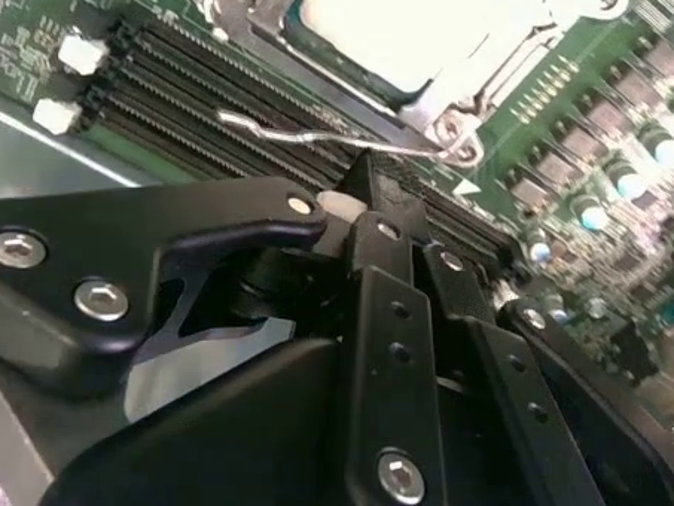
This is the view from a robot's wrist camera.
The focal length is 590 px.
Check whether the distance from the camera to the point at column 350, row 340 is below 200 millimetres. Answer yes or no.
Yes
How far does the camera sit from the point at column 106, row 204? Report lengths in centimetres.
8.9 centimetres
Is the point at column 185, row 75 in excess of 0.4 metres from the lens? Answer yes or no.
No
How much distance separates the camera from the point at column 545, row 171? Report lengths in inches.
7.0 inches
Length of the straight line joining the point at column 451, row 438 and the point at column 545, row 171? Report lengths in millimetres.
115 millimetres
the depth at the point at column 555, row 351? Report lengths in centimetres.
11.5 centimetres
